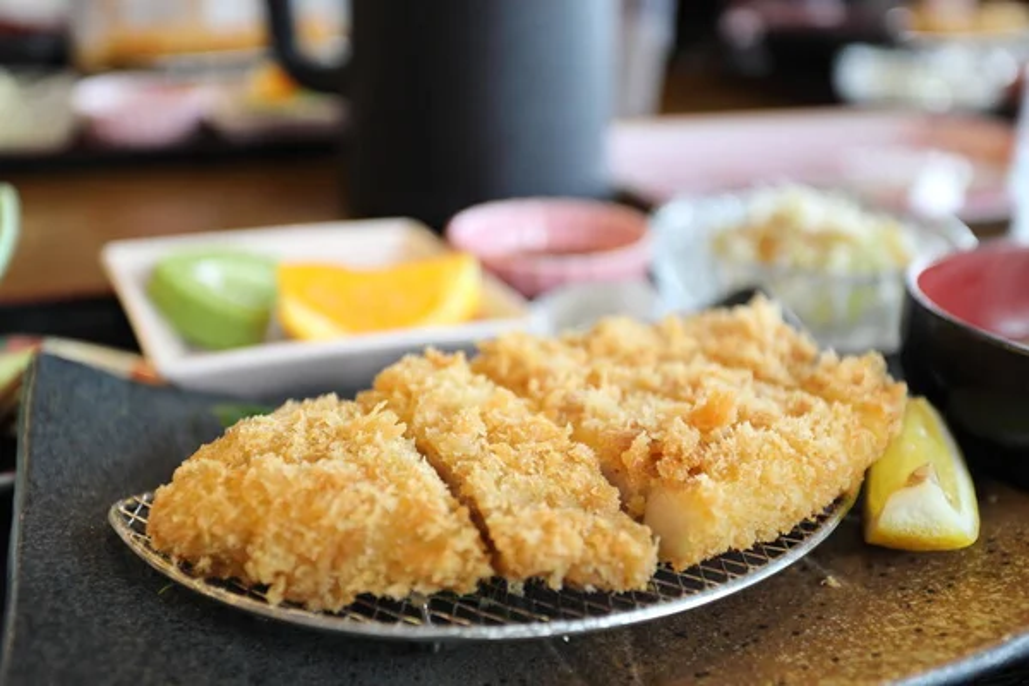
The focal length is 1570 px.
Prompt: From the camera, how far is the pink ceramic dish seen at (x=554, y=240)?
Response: 620 mm

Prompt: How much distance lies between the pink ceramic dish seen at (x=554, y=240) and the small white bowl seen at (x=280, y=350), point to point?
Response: 154 mm

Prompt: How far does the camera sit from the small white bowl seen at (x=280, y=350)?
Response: 502 mm

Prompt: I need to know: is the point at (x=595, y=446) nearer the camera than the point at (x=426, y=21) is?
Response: yes

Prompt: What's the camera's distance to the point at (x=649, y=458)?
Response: 404 mm

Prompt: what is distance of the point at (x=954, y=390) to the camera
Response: 450 mm

